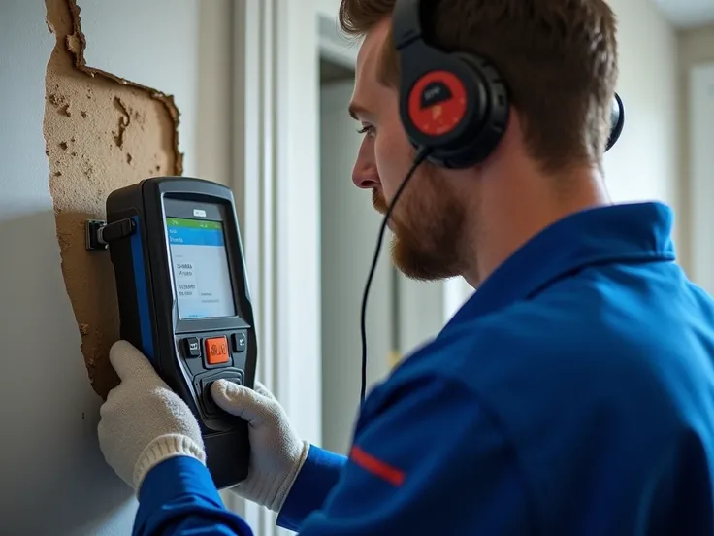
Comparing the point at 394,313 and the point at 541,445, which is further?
the point at 394,313

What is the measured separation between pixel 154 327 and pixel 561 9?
50cm

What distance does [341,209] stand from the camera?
1809mm

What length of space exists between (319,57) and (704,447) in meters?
1.19

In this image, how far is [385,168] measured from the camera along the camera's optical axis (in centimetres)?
72

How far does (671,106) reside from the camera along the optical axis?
2.91 metres

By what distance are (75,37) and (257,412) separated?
0.46 meters

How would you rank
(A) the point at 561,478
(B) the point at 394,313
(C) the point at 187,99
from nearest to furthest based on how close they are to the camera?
(A) the point at 561,478 → (C) the point at 187,99 → (B) the point at 394,313

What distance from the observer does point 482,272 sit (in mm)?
672

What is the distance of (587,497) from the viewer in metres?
0.47

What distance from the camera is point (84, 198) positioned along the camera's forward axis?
815 mm

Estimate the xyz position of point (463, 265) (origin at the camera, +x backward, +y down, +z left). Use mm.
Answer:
(-700, -2, -102)

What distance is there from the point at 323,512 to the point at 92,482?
1.29 ft

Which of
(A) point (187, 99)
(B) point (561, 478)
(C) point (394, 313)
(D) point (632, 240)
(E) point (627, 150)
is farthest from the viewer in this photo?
(E) point (627, 150)

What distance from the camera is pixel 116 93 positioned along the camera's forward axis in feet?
2.81

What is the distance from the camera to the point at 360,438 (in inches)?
21.5

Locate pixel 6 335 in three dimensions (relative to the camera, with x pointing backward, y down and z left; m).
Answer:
(-0.74, 0.07, 0.36)

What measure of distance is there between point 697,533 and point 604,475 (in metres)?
0.10

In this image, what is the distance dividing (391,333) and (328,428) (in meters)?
0.28

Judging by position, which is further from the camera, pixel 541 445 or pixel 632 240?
pixel 632 240

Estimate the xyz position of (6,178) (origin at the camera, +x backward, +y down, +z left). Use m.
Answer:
(-0.74, -0.09, 0.36)

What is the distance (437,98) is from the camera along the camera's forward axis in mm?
617
